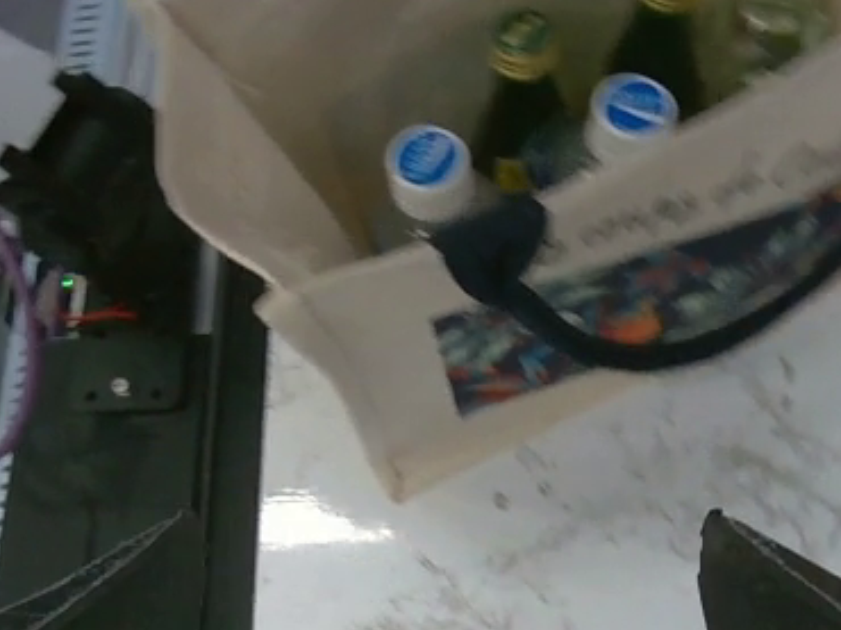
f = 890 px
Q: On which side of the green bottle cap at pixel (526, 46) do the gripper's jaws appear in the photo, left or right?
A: left
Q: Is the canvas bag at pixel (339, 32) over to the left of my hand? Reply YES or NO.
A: YES
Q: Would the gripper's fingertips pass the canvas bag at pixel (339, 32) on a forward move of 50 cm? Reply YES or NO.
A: YES
